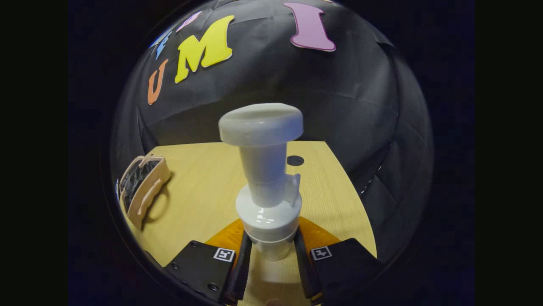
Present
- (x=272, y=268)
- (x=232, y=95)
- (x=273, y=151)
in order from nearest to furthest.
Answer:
(x=273, y=151)
(x=272, y=268)
(x=232, y=95)

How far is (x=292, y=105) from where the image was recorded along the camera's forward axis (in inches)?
19.36

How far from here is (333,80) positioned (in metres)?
0.401

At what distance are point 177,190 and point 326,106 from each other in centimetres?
61.2

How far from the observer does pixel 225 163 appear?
43.4 centimetres

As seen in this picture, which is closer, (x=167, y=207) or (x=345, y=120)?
(x=167, y=207)

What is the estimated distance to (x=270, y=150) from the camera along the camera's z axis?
0.198ft

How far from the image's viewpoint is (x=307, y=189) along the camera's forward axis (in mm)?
313

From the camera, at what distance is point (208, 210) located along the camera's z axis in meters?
0.272

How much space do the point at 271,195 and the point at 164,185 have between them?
1.437 feet

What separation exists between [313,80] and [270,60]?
184mm

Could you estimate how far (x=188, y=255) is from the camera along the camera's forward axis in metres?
0.063

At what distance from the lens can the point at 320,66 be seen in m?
0.373

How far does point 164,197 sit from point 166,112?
1.750 feet

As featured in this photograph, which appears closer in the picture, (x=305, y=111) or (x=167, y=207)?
(x=167, y=207)

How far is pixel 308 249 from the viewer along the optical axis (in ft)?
0.273

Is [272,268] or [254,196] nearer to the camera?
[254,196]

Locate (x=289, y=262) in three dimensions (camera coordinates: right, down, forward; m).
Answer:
(0.030, 0.172, 0.168)

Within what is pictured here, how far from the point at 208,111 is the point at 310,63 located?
0.488 m

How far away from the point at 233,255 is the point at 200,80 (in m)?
0.677

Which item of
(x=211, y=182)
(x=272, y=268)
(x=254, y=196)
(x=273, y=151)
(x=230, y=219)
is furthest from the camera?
(x=211, y=182)

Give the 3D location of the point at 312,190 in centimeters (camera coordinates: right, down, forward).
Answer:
(9.7, 6.3, 30.9)

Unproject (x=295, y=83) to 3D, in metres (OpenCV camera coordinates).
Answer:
(0.094, -0.346, 0.433)
